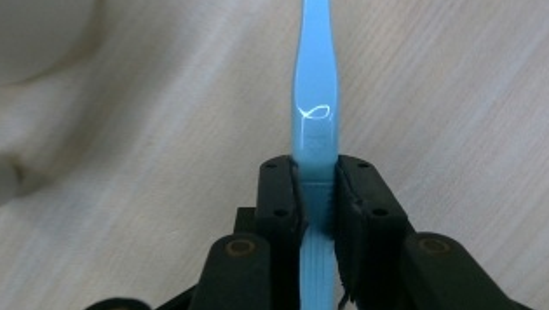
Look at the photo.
<question>Work out how far the spot at pixel (372, 230) is from the camera's viewpoint.</question>
<answer>6.9 cm</answer>
<question>The spot at pixel (509, 206) or the spot at pixel (21, 54), which one's closer?</question>
<answer>the spot at pixel (21, 54)</answer>
<question>Could you tell me how far apart the spot at pixel (21, 54) and the spot at pixel (509, 206) really are?</question>
<answer>16.0 cm</answer>
